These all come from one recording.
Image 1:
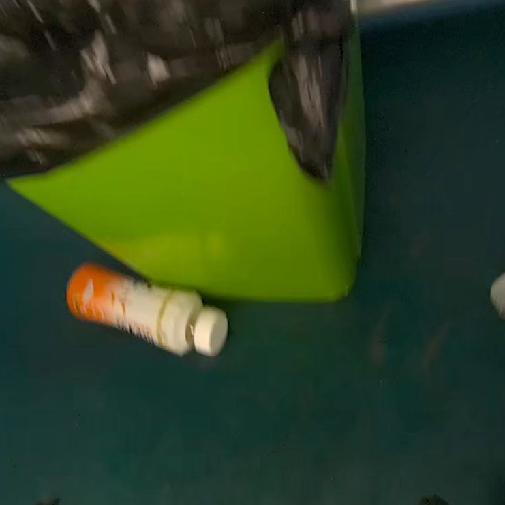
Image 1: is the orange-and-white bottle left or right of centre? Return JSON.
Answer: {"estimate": "left"}
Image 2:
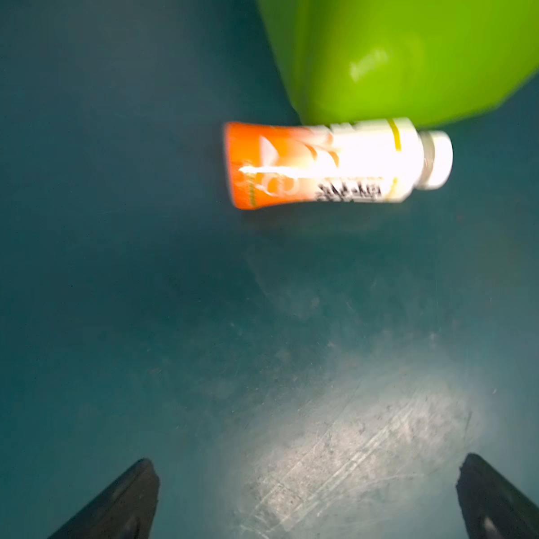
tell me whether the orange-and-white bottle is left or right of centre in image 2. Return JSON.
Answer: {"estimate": "right"}
